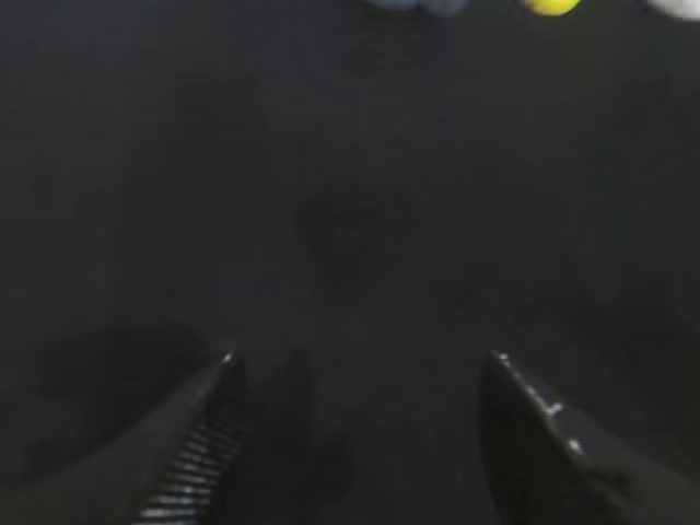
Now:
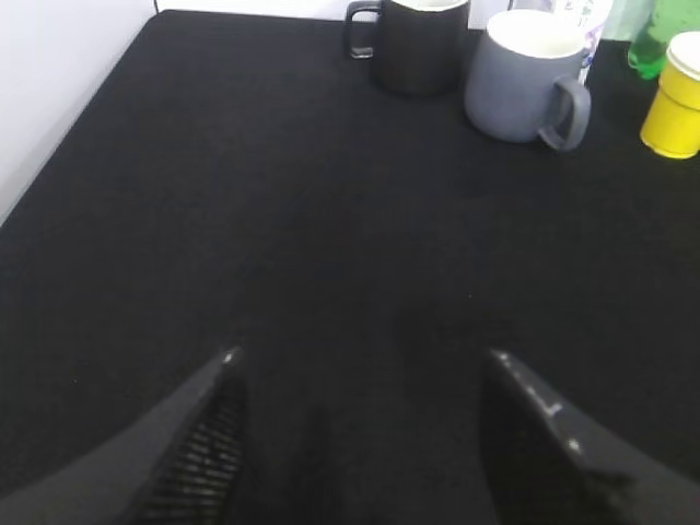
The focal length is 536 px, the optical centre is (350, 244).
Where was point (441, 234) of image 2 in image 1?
[329, 121]
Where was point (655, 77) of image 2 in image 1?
out of view
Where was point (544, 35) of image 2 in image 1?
out of view
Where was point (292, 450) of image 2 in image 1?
[201, 360]
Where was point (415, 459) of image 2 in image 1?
[323, 348]
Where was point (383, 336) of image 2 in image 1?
[280, 235]
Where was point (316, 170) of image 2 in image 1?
[185, 62]
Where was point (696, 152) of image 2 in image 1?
[571, 7]
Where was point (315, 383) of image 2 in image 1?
[216, 293]
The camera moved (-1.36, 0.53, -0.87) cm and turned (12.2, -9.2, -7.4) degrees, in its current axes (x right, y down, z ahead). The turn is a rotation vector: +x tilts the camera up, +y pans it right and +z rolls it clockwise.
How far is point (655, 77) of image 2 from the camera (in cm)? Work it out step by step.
Match in image 1: out of view, so can't triangulate
Estimated depth ≈ 55.4 cm
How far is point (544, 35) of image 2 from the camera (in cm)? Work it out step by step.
Match in image 1: out of view, so can't triangulate
Estimated depth ≈ 46.1 cm
